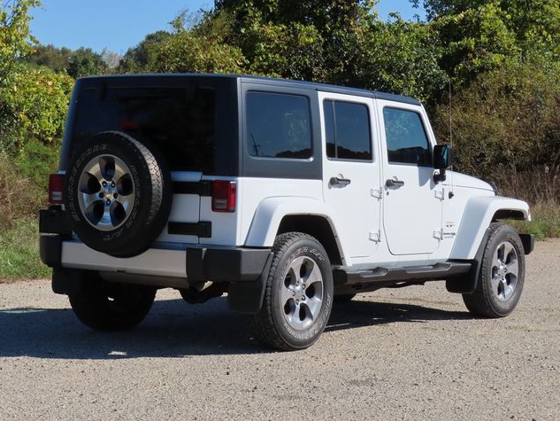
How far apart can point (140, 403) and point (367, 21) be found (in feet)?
59.2

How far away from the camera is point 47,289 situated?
1024cm

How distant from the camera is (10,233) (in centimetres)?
1304

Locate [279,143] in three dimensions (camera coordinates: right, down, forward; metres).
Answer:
(-0.01, -0.49, 7.04)

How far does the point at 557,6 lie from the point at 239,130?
27926 mm

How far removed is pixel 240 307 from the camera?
6.70m

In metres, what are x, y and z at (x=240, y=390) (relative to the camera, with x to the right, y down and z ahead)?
(-0.24, 1.09, 5.86)

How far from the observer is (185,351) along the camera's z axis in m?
7.14

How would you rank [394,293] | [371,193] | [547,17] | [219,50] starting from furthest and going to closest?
1. [547,17]
2. [219,50]
3. [394,293]
4. [371,193]

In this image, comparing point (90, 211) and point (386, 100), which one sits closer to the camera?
point (90, 211)

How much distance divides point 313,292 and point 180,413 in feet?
7.14

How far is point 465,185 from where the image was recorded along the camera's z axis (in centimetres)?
892

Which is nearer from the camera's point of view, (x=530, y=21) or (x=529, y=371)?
(x=529, y=371)

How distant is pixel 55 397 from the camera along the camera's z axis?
5.65 metres

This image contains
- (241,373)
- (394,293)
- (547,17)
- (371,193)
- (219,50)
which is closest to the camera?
(241,373)

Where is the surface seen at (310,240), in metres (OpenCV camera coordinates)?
(0.22, 0.22, 7.08)

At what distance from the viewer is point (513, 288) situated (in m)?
9.18

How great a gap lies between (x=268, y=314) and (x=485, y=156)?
49.9 feet

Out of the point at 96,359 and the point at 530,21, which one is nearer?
the point at 96,359

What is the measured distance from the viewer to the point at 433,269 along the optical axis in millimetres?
8295

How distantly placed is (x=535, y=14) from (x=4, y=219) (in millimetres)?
21773

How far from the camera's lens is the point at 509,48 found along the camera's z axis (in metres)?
25.3

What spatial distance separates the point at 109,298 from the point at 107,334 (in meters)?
0.32
